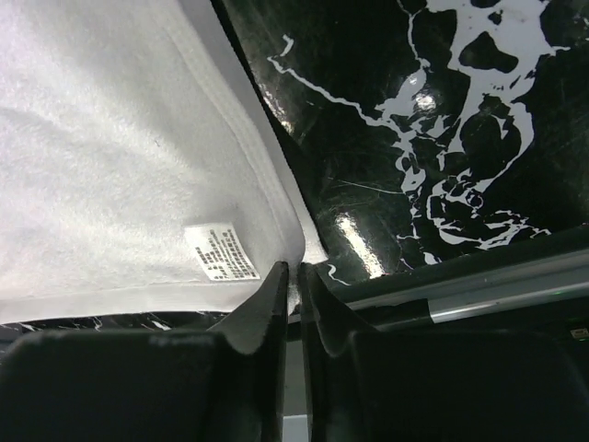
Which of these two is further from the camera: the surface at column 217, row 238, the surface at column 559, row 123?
surface at column 217, row 238

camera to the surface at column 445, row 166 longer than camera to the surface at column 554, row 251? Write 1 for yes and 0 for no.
0

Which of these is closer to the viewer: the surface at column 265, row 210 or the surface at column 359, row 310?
surface at column 359, row 310

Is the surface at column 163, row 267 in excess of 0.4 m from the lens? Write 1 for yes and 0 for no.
0

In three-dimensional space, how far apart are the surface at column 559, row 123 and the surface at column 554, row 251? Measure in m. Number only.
0.070

